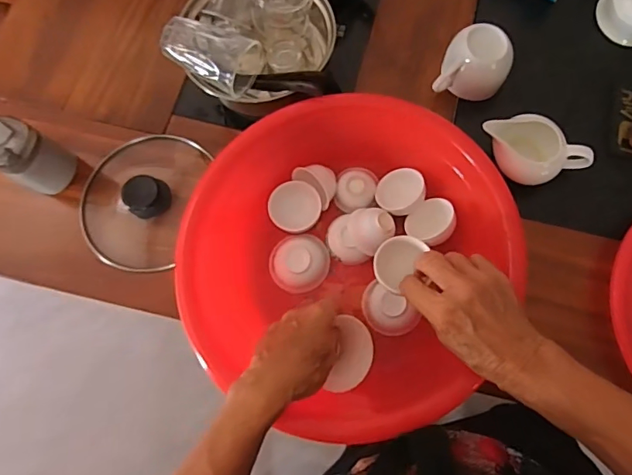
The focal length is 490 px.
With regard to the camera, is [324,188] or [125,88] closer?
[324,188]

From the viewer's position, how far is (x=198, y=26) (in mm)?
490

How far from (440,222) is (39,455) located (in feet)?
4.246

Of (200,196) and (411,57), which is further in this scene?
(411,57)

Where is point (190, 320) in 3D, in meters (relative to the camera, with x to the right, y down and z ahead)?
(-0.104, 0.069, 0.449)

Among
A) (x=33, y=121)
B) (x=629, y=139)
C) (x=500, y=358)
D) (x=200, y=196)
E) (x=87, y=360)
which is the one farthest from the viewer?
(x=87, y=360)

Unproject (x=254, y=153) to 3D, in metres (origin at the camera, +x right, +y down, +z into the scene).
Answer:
(-0.059, -0.085, 0.496)

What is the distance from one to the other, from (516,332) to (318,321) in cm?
15.8

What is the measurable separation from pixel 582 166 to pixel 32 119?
0.621 m

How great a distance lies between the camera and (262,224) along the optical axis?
0.532 metres

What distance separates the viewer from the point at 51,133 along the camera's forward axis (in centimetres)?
59.7

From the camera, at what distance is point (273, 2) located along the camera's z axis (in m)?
0.527

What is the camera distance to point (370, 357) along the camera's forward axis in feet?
1.590

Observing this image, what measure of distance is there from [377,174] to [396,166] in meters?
0.024

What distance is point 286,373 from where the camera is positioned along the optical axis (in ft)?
1.240

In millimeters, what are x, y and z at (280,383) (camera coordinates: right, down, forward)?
(-23, 103, 373)

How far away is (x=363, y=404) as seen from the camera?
0.488 metres

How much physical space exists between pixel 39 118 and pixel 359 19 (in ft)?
1.402

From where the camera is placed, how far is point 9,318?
1386mm

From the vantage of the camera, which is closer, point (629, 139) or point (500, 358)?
point (500, 358)

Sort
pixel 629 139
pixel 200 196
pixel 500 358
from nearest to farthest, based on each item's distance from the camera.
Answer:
pixel 500 358 → pixel 200 196 → pixel 629 139

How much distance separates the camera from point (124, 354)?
138.9cm

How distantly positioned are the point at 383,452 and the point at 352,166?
0.278 meters
